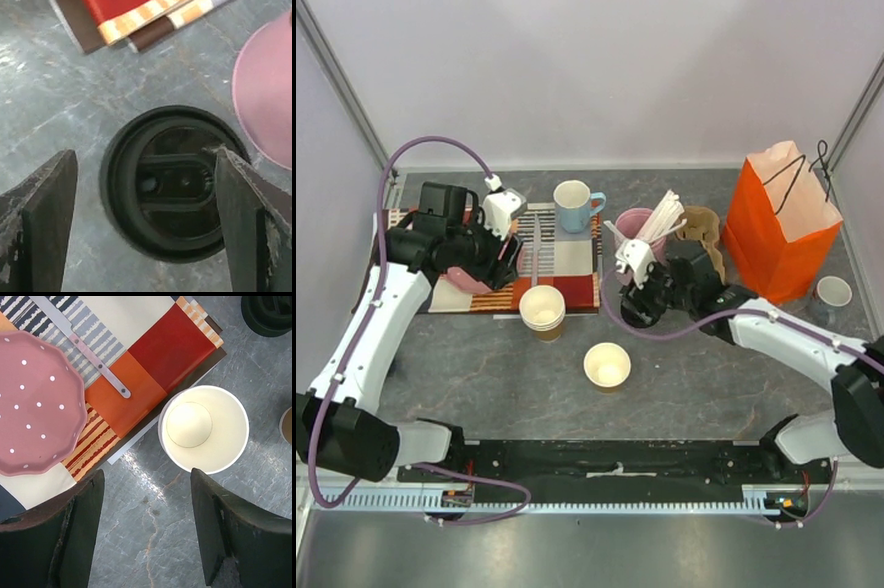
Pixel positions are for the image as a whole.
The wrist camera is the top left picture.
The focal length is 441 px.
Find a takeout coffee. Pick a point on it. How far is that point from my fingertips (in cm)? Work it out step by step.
Where the fingertips would meet: at (146, 164), depth ≈ 14.9 cm
Takeout coffee: at (176, 184), depth ≈ 23.9 cm
Forward = object depth - fingertip depth = 23.9 - 14.9 = 9.0 cm
Right of the fingertips ≈ 1.6 cm
Down from the fingertips ≈ 2.4 cm
Distance = √(forward² + right² + down²) = √(9.0² + 1.6² + 2.4²) = 9.5 cm
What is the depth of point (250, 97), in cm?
25.8
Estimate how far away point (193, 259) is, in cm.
24.2
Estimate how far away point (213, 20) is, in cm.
28.7
